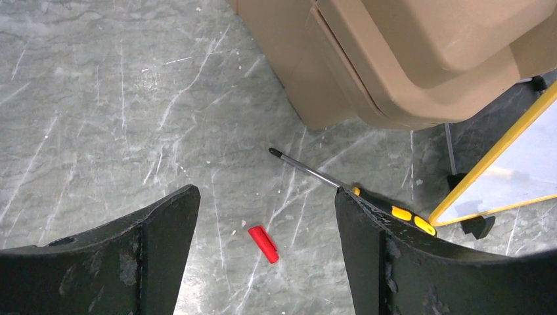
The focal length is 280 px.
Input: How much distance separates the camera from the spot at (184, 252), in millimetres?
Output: 126 mm
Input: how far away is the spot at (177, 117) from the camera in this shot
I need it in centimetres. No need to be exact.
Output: 29 cm
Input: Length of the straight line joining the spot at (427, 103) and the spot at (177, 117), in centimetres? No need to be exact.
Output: 23 cm
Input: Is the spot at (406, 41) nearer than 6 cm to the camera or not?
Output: no
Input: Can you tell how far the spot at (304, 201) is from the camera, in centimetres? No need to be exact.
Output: 30 cm
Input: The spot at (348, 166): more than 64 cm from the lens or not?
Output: no
